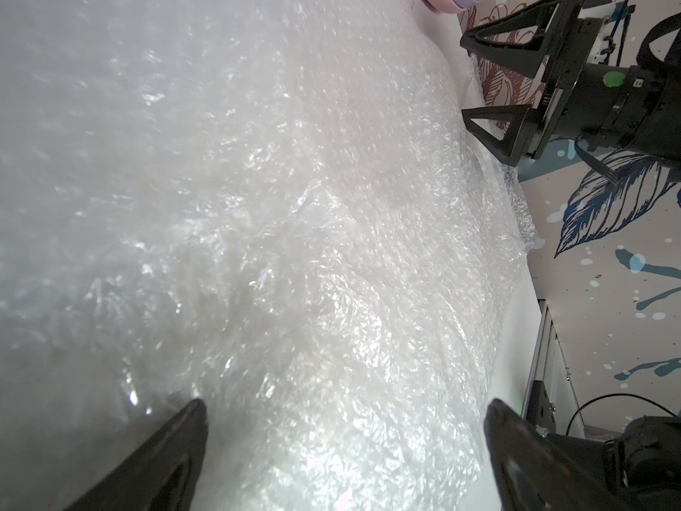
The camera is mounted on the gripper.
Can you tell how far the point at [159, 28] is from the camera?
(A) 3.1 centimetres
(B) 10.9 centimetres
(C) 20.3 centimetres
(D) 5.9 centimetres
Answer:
(B)
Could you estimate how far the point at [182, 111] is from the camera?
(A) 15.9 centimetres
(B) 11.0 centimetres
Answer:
(B)
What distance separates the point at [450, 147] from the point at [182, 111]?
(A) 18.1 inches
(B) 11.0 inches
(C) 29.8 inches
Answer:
(B)
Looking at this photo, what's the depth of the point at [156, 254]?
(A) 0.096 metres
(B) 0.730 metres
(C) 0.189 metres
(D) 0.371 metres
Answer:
(A)
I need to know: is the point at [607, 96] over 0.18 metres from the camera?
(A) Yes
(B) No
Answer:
(A)
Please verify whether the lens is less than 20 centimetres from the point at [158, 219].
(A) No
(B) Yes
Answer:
(B)
